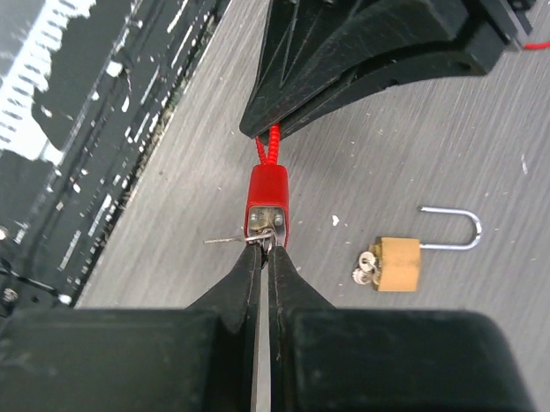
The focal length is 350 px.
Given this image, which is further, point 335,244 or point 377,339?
point 335,244

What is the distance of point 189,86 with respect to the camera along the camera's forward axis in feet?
1.083

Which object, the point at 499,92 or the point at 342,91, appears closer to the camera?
the point at 342,91

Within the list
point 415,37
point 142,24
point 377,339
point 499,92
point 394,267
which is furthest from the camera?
point 499,92

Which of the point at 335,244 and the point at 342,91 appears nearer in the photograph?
the point at 342,91

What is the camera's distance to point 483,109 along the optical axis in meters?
0.394

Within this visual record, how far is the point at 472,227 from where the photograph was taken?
1.290 feet

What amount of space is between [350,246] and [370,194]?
5.9 cm

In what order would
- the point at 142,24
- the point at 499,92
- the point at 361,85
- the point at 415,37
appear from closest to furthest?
1. the point at 415,37
2. the point at 361,85
3. the point at 142,24
4. the point at 499,92

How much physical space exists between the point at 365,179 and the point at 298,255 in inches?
4.17

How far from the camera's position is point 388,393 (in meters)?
0.030

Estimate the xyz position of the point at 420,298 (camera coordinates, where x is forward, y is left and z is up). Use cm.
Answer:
(38.1, -16.1, -10.2)

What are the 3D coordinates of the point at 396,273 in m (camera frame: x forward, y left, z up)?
(0.356, -0.125, -0.069)

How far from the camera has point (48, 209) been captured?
0.306 metres

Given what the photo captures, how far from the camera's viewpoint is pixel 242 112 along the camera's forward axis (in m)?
0.340

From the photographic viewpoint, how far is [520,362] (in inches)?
16.09

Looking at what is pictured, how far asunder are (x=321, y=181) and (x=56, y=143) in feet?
0.820

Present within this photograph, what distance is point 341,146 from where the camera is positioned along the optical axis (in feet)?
1.184

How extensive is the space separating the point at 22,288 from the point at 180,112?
0.212m

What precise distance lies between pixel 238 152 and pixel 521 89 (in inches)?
13.25

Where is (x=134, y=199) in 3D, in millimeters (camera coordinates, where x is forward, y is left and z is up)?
(322, 131, 6)

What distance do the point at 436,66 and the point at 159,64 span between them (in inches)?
10.41

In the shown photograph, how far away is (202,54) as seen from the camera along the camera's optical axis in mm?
332
